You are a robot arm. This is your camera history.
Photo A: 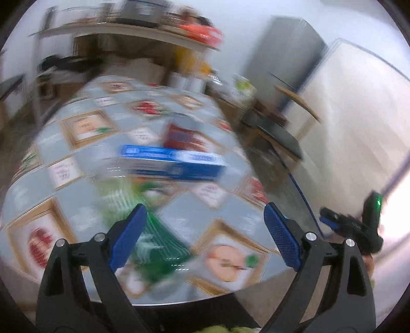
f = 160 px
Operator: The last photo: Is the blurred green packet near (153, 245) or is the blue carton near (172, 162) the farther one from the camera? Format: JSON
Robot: {"answer": "blue carton"}
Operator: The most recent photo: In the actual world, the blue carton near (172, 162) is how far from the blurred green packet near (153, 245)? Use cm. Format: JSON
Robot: {"answer_cm": 14.3}
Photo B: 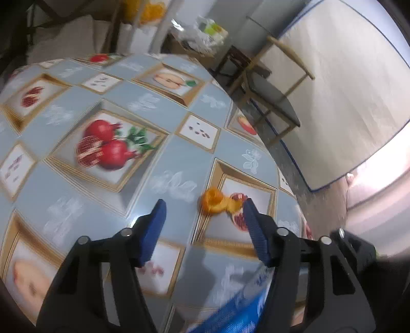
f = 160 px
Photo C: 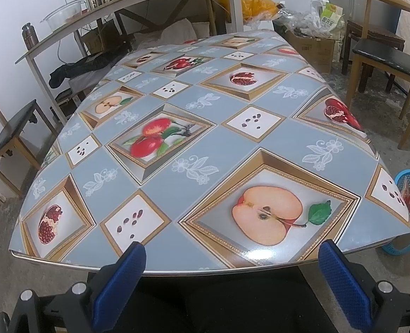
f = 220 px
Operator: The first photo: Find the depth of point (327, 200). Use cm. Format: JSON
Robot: {"answer_cm": 110.9}
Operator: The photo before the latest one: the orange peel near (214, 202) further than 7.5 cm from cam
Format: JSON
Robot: {"answer": true}
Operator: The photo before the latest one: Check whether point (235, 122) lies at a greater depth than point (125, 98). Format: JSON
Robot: {"answer": true}
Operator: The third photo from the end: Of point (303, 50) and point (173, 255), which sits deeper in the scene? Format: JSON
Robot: {"answer": "point (303, 50)"}
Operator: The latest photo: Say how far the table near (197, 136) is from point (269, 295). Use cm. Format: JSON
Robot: {"answer_cm": 22.0}
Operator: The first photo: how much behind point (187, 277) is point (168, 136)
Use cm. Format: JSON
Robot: {"answer_cm": 10.4}
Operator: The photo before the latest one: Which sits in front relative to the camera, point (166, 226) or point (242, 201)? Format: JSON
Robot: {"answer": "point (166, 226)"}
